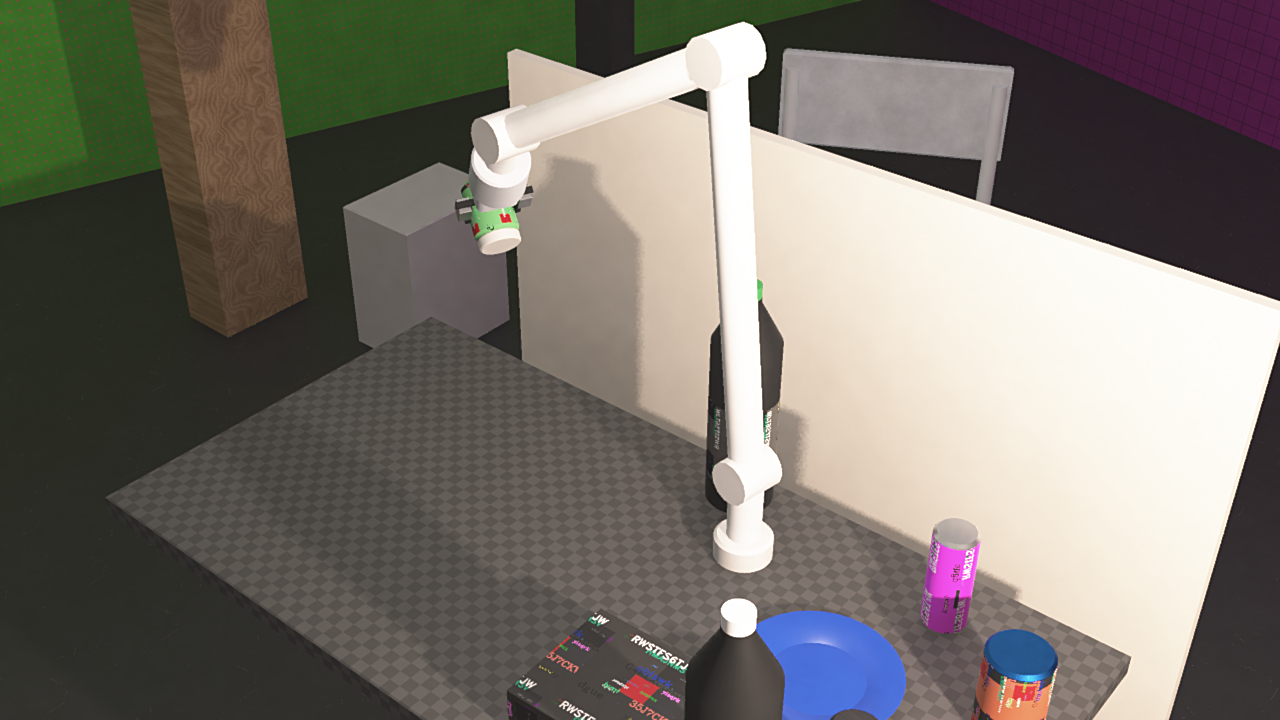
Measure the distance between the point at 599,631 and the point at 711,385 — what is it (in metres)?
0.349

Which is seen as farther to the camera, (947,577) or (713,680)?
(947,577)

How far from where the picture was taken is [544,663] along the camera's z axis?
60.31 inches

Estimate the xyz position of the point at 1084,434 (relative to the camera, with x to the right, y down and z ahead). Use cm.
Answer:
(54.7, 9.2, 179.2)

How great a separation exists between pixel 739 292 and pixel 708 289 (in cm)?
53.9

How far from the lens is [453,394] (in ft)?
6.737

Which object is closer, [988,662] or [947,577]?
[988,662]

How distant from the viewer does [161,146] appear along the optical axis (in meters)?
3.261

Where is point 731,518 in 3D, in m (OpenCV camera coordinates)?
(0.108, 0.188, 1.723)

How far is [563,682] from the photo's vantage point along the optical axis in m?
1.509

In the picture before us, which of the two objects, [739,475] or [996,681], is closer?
[996,681]

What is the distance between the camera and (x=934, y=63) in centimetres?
266.3

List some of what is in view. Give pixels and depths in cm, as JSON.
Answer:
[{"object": "plate", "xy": [833, 665], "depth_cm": 161.2}]

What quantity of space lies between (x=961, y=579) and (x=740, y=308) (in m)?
0.388

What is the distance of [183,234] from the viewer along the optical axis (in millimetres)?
3369

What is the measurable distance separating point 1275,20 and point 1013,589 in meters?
2.918

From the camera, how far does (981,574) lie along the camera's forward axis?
200.2 cm

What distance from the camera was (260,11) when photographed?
10.438ft
